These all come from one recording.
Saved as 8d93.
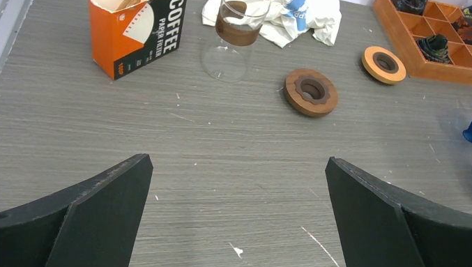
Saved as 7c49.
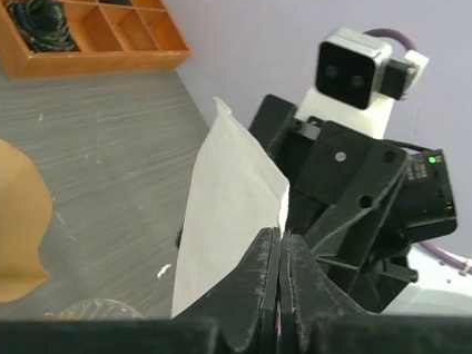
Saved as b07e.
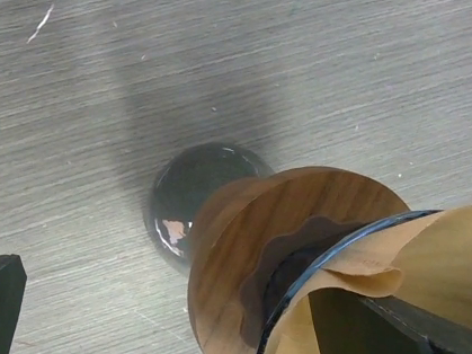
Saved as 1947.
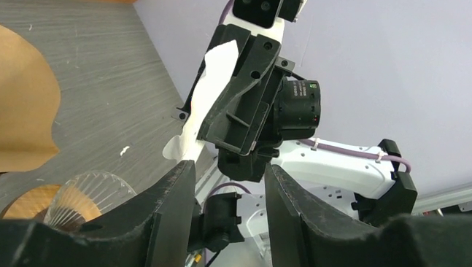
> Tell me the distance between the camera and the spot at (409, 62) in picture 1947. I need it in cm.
Along the camera's viewing axis, the spot at (409, 62) in picture 1947 is 68.3 centimetres out.
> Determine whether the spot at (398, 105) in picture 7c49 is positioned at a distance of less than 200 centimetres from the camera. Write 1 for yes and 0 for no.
1
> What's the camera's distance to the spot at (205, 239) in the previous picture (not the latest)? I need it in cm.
The spot at (205, 239) in the previous picture (not the latest) appears at a camera distance of 18.3 centimetres.
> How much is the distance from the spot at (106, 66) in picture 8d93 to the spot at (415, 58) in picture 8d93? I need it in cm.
The direct distance between the spot at (106, 66) in picture 8d93 and the spot at (415, 58) in picture 8d93 works out to 63.2 centimetres.
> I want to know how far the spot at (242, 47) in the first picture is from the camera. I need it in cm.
By my estimate, the spot at (242, 47) in the first picture is 46.0 centimetres from the camera.
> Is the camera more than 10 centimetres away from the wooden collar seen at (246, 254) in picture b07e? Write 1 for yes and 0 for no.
1
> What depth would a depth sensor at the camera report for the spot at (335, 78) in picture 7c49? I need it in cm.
The distance from the camera to the spot at (335, 78) in picture 7c49 is 30.7 centimetres.
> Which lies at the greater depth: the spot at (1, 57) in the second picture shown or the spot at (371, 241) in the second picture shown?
Comparing the spot at (1, 57) in the second picture shown with the spot at (371, 241) in the second picture shown, the object at greater depth is the spot at (1, 57) in the second picture shown.
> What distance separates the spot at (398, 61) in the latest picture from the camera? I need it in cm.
Relative to the camera, the spot at (398, 61) in the latest picture sits at a depth of 68.8 centimetres.
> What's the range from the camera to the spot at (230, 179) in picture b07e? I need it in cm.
From where the picture was taken, the spot at (230, 179) in picture b07e is about 32.0 centimetres away.
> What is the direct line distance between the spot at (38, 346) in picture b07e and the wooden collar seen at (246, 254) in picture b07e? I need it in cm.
The direct distance between the spot at (38, 346) in picture b07e and the wooden collar seen at (246, 254) in picture b07e works out to 19.8 centimetres.
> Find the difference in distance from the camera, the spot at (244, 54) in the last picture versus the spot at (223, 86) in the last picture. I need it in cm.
Taking the spot at (223, 86) in the last picture as the reference, the spot at (244, 54) in the last picture is farther away by 3.5 centimetres.
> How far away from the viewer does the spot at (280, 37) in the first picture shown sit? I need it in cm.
Along the camera's viewing axis, the spot at (280, 37) in the first picture shown is 60.0 centimetres out.
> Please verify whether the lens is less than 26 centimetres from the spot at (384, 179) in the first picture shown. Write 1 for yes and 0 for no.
0
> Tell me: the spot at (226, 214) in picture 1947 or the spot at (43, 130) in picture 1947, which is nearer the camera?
Of the spot at (226, 214) in picture 1947 and the spot at (43, 130) in picture 1947, the lower depth value goes to the spot at (43, 130) in picture 1947.
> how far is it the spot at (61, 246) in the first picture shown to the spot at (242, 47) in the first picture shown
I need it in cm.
A straight line from the spot at (61, 246) in the first picture shown to the spot at (242, 47) in the first picture shown would be 41.9 centimetres long.
